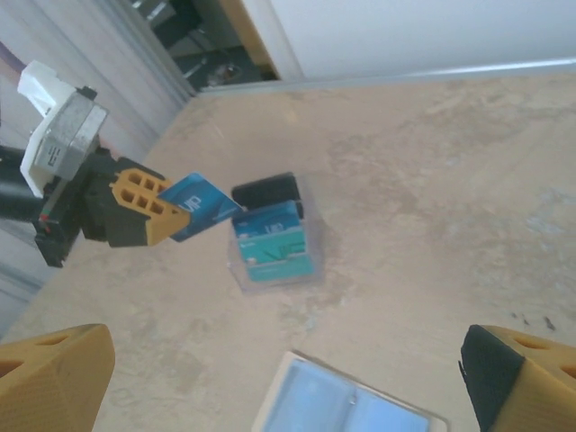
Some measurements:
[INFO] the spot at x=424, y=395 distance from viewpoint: 0.303 m
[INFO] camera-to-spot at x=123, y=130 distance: 0.800 m
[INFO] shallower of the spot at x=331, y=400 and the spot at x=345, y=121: the spot at x=331, y=400
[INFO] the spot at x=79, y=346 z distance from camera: 0.081 m
